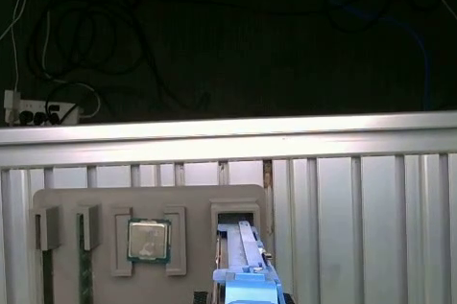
From the camera, how far is the grey parts tray near <95, 293>? Answer in a sentence.
Relative to the camera, the grey parts tray near <95, 293> sits at a depth of 33.6 centimeters.
From the camera, how far is the processor chip near <149, 234>? Answer in a sentence.
Relative to the camera, the processor chip near <149, 234> sits at a depth of 32.4 centimeters.
Determine whether the processor chip near <149, 234> is narrower than 2 centimeters.
no
